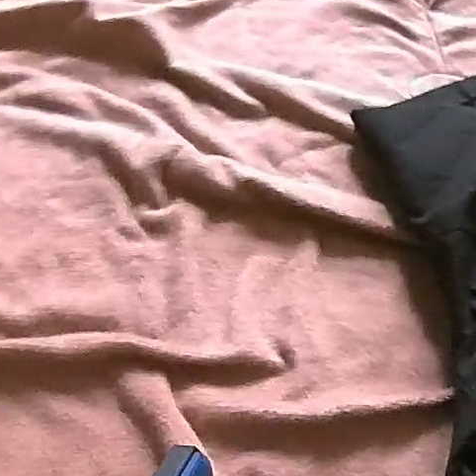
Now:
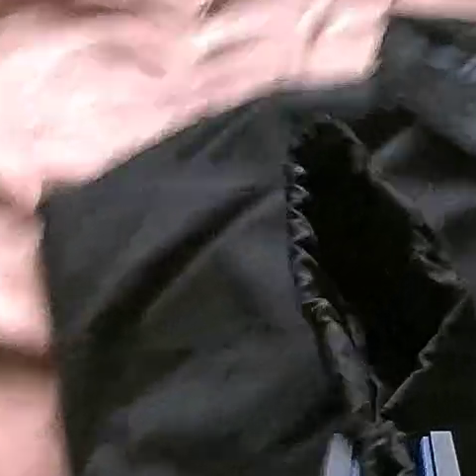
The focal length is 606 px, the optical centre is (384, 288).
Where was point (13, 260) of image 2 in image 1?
[322, 161]
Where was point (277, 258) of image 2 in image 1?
out of view
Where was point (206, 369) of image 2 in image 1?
out of view
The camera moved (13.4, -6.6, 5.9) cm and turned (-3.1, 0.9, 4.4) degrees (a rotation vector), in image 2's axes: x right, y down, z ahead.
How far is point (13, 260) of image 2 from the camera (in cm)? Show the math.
In image 1: (322, 161)
Lens distortion: too large to triangulate
Depth ≈ 24.6 cm
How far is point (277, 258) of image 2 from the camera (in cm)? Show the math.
In image 1: out of view, so can't triangulate
Depth ≈ 22.0 cm
